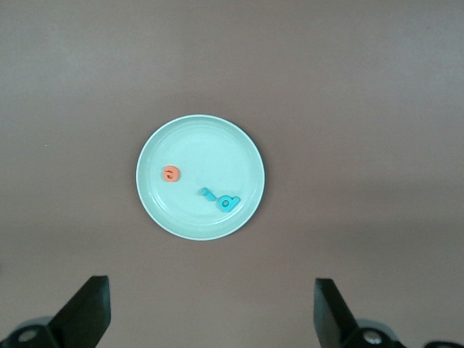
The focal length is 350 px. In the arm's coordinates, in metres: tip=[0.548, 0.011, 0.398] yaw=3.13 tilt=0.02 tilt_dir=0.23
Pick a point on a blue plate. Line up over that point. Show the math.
Blue plate: pixel (214, 196)
Going straight down, the gripper lands at: (233, 166)
Gap right in the image ~ -0.031 m
Gap up in the image ~ -0.047 m
Image right, in the arm's axes = (cos(yaw), sin(yaw)) = (cos(3.13), sin(3.13)) = (-1.000, 0.012)
Image up, in the arm's axes = (-sin(yaw), cos(yaw)) = (-0.012, -1.000)
Move = gap right * image right + gap up * image up = -0.031 * (-1.000, 0.012) + (-0.047) * (-0.012, -1.000) = (0.032, 0.047) m
Goal = tip + move = (0.548, 0.011) + (0.032, 0.047) = (0.580, 0.058) m
Length of the move = sqrt(0.032**2 + 0.047**2) = 0.057 m
Lined up to begin with (within 0.02 m)? 0.057 >= 0.02, so no
